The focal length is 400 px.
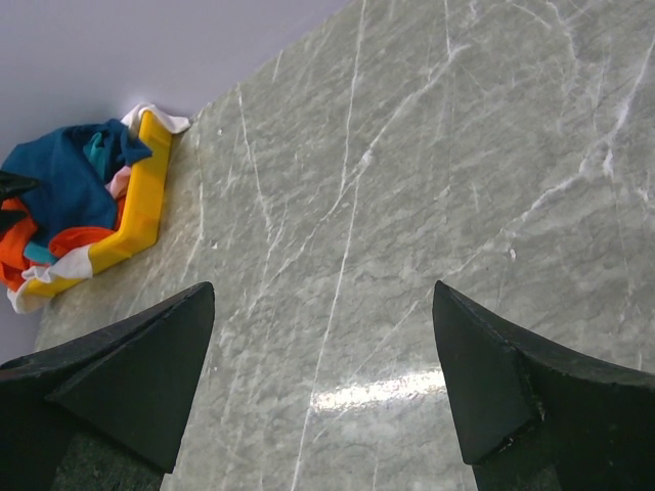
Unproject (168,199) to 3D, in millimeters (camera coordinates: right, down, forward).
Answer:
(-268, -70, 640)

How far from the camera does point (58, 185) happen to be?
624 millimetres

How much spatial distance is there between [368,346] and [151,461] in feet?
0.85

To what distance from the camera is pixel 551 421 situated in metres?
0.07

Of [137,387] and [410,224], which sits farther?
[410,224]

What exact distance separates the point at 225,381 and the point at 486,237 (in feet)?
1.00

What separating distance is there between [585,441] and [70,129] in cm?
76.4

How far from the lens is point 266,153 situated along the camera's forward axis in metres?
0.53

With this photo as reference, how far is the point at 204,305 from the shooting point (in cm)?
13.9

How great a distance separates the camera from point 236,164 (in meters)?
0.56

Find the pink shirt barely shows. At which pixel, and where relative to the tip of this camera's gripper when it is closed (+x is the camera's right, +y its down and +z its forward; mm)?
[121, 181], offset (-327, -115, 468)

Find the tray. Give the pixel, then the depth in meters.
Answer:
(144, 205), 0.599 meters

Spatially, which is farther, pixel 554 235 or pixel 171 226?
pixel 171 226

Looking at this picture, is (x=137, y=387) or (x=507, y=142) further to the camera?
(x=507, y=142)

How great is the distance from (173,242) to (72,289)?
0.30 m

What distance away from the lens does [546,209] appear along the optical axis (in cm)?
30.2

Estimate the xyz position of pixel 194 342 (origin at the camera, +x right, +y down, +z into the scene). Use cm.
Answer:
(-4.6, 3.2, 13.0)

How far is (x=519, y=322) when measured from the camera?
0.28 m

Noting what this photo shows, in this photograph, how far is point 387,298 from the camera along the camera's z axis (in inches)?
13.90
